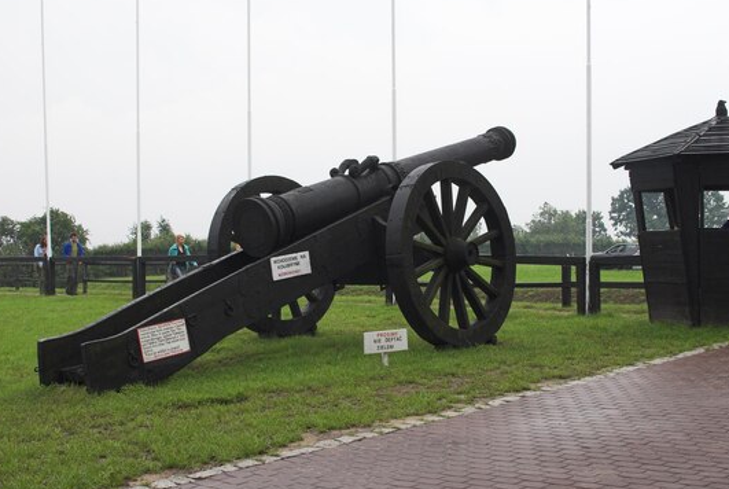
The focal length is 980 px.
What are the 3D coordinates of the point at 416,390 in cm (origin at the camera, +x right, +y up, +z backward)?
(47, -131, -876)

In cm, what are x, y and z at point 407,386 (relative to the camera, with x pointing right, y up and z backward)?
(39, -131, -900)

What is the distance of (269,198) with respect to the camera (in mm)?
10784

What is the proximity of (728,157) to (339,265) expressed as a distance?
5927mm

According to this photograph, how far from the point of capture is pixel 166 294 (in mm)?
9878

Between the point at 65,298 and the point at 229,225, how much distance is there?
11747 mm

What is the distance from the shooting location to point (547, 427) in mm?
7163

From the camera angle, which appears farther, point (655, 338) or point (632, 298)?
point (632, 298)

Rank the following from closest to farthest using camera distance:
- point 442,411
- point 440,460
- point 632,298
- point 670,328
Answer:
point 440,460
point 442,411
point 670,328
point 632,298

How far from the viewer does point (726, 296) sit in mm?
13450

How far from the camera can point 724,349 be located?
11.5 meters

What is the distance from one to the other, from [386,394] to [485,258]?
12.8ft

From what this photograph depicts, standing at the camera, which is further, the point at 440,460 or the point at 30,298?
the point at 30,298

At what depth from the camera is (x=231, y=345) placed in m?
12.4

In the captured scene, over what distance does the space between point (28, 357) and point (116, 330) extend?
2631mm

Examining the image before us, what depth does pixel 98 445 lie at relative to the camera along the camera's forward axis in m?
6.60

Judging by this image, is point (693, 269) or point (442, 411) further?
point (693, 269)

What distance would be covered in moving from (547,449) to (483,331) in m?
5.17

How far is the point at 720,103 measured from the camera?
14539 millimetres

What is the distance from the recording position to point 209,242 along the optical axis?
1277 centimetres

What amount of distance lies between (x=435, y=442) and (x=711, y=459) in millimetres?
1794

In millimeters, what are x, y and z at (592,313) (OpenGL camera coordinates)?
(3713, -1130, -15928)

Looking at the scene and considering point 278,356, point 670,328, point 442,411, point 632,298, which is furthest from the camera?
point 632,298
